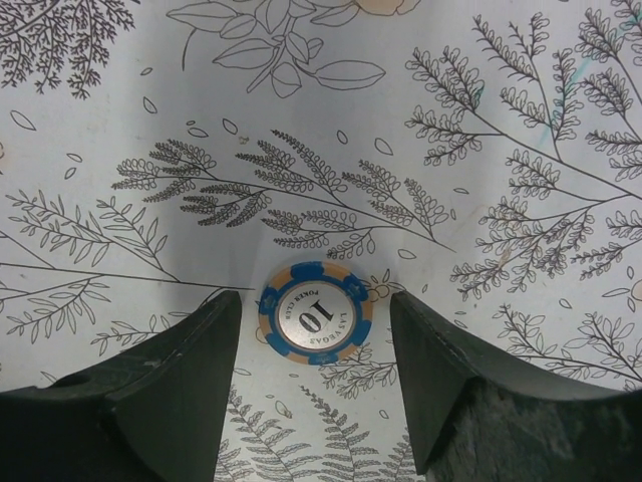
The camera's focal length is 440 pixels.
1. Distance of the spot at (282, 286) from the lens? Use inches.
5.8 inches
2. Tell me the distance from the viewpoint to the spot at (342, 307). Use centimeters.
14.9 centimeters
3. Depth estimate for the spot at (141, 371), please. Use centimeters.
7.8 centimeters
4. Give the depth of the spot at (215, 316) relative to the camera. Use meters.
0.115 meters
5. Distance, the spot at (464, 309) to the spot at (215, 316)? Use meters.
0.089 meters
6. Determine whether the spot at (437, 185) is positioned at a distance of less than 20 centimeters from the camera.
yep
